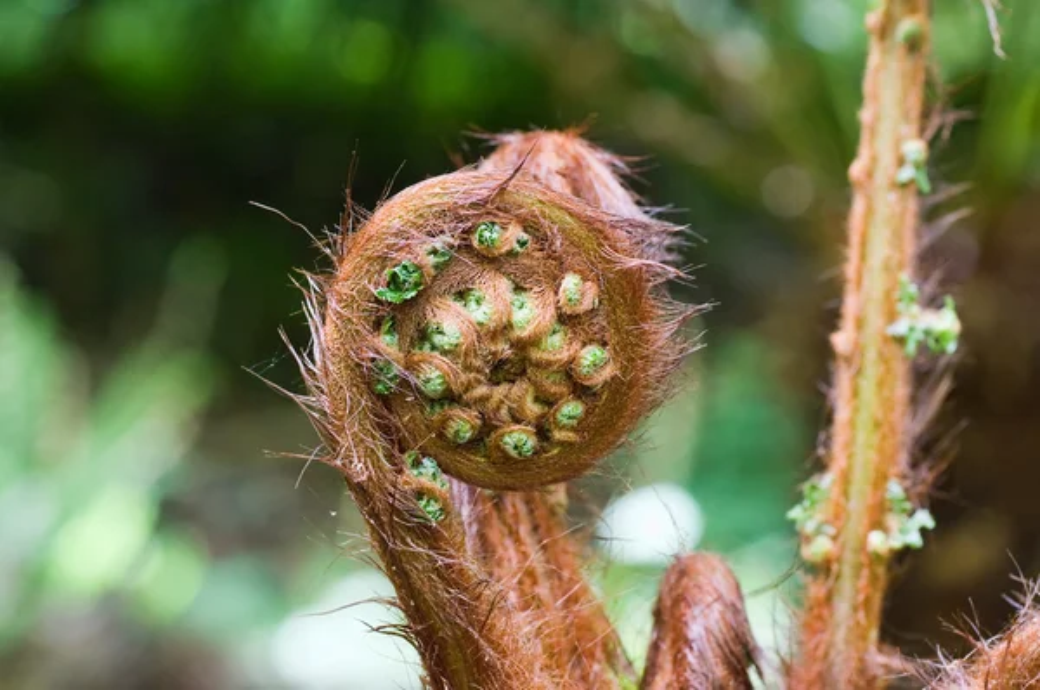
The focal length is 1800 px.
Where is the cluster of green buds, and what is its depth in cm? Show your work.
Location: (503, 344)
Endpoints: (387, 271), (585, 416)
Size in the image = √((585 - 387)² + (416 - 271)²) = 245 px
Actual size ≈ 4.1 cm
Depth = focal length · actual size / size in the image = 1800 · 4.1 / 245 = 30.1 cm
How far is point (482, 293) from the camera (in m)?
0.301
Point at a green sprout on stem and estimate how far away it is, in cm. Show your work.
Location: (815, 519)
Endpoints: (813, 477), (815, 562)
Size in the image = √((815 - 813)² + (562 - 477)²) = 85 px
Actual size ≈ 1.7 cm
Depth = focal length · actual size / size in the image = 1800 · 1.7 / 85 = 36.0 cm
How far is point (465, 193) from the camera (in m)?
0.296
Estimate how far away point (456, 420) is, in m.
0.300
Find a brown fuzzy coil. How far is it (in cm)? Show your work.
Location: (505, 326)
Endpoints: (335, 278), (668, 371)
Size in the image = √((668 - 335)² + (371 - 278)²) = 346 px
Actual size ≈ 5.8 cm
Depth = focal length · actual size / size in the image = 1800 · 5.8 / 346 = 30.2 cm
